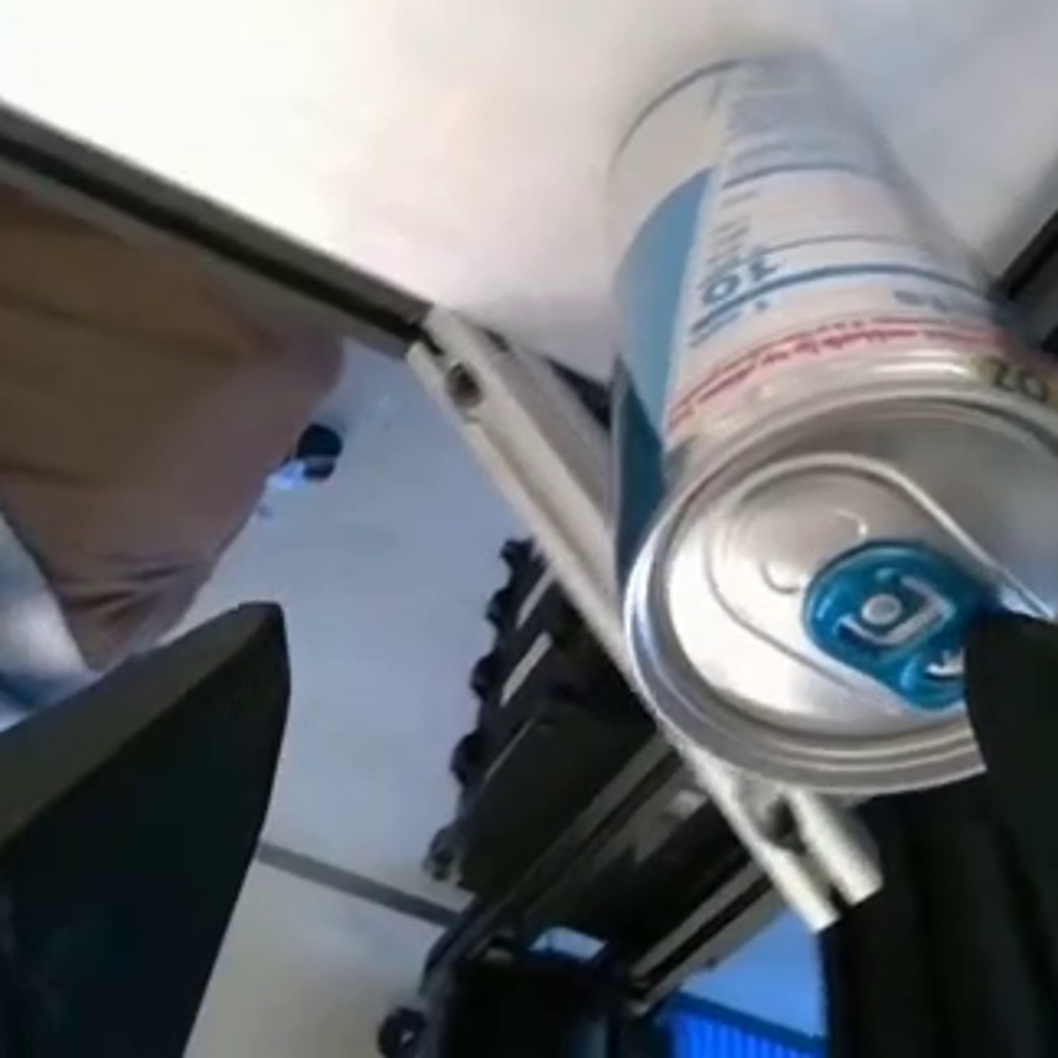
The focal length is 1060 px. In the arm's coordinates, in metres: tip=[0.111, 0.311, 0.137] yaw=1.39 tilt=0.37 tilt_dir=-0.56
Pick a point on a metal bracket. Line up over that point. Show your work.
Metal bracket: pixel (533, 435)
Spot straight below the gripper: (657, 589)
Gap right in the image ≈ -0.030 m
Gap up in the image ≈ -0.058 m, after correcting for the viewing angle (in raw pixels, the point is above the landing spot)
Image right, in the arm's axes = (cos(yaw), sin(yaw)) = (cos(1.39), sin(1.39)) = (0.180, 0.984)
Image up, in the arm's axes = (-sin(yaw), cos(yaw)) = (-0.984, 0.180)
Move = gap right × image right + gap up × image up = -0.030 × (0.180, 0.984) + (-0.058) × (-0.984, 0.180) = (0.052, -0.040) m
Goal = tip + move = (0.111, 0.311) + (0.052, -0.040) = (0.163, 0.271) m
Length of the move = √(0.052² + (-0.040)²) = 0.066 m
Lined up to begin with (within 0.02 m)? 0.066 ≥ 0.02, so no
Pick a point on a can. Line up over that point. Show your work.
Can: pixel (873, 481)
Spot straight below the gripper: (657, 589)
Gap right in the image ≈ 0.021 m
Gap up in the image ≈ 0.011 m
Image right, in the arm's axes = (cos(yaw), sin(yaw)) = (cos(1.39), sin(1.39)) = (0.180, 0.984)
Image up, in the arm's axes = (-sin(yaw), cos(yaw)) = (-0.984, 0.180)
Move = gap right × image right + gap up × image up = 0.021 × (0.180, 0.984) + 0.011 × (-0.984, 0.180) = (-0.007, 0.023) m
Goal = tip + move = (0.111, 0.311) + (-0.007, 0.023) = (0.104, 0.334) m
Length of the move = √((-0.007)² + 0.023²) = 0.024 m
Lined up to begin with (within 0.02 m)? 0.024 ≥ 0.02, so no
